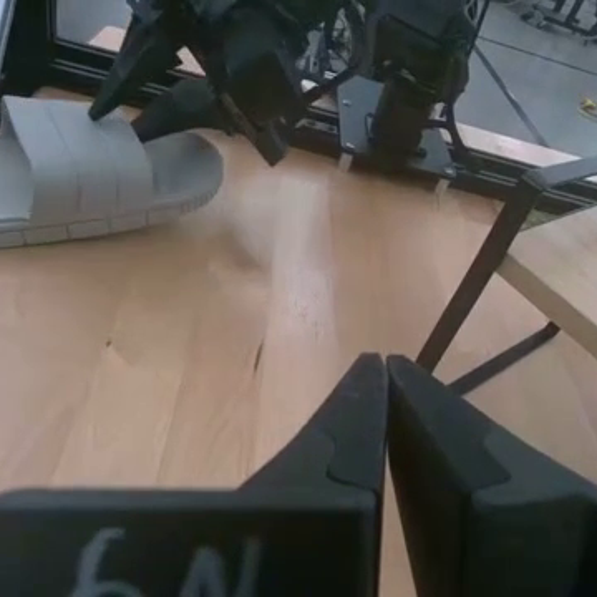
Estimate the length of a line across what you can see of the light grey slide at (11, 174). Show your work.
Real span ~ 9.3 cm
Endpoints: (4, 98), (18, 243)
Span in the image = sqrt((18 - 4)**2 + (243 - 98)**2) = 146 px
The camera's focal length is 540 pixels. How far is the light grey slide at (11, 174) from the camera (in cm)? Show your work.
Depth = focal length * real span / span in the image = 540 * 9.3 / 146 = 34.4 cm
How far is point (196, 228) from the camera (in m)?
0.417
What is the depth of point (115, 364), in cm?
30.7
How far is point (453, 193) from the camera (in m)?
0.584
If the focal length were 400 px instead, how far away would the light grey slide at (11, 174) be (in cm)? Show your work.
Depth = focal length * real span / span in the image = 400 * 9.3 / 146 = 25.5 cm
